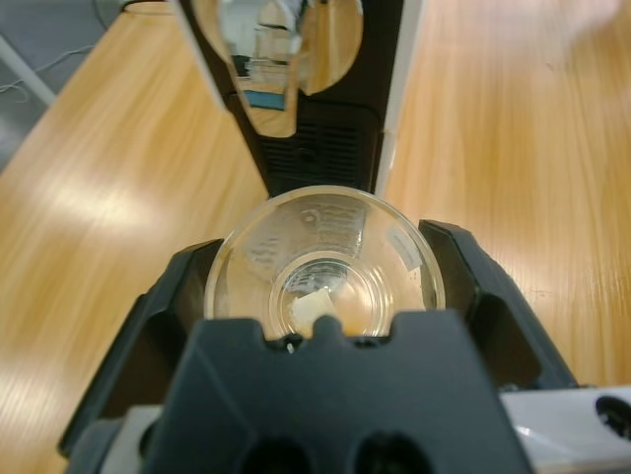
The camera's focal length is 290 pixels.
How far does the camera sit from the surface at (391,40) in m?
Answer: I'd say 0.113 metres.
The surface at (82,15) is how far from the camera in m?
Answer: Looks like 1.505 metres.
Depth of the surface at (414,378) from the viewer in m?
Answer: About 0.047 metres.
